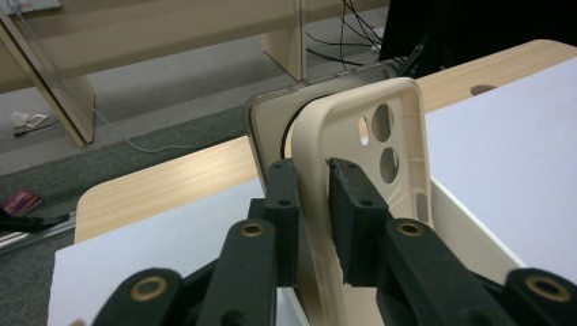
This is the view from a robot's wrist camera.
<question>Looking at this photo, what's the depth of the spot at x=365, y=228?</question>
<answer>I'd say 75 mm.</answer>
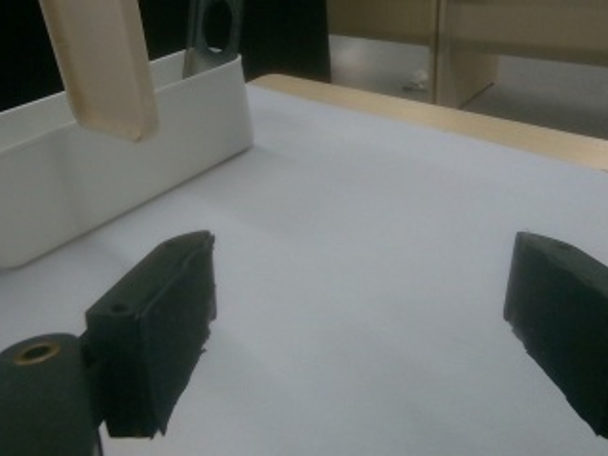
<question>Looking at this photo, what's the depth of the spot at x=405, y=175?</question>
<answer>I'd say 372 mm.</answer>
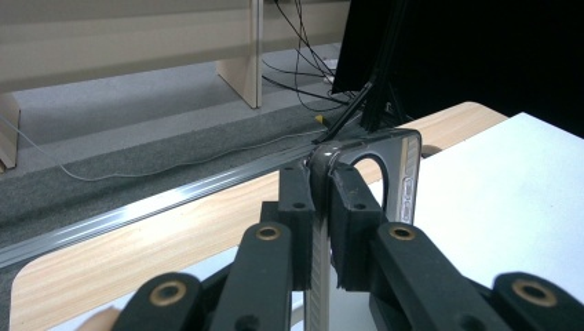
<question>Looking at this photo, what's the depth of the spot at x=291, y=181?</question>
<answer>I'd say 98 mm.</answer>
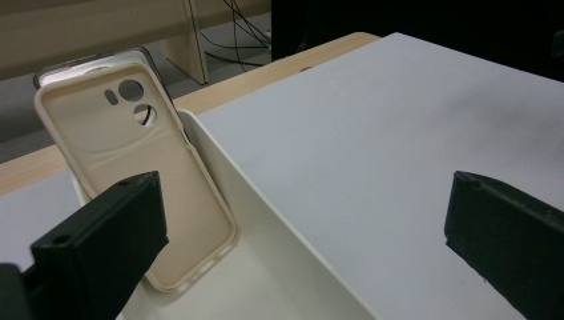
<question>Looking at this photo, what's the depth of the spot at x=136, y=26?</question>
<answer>I'd say 1425 mm.</answer>
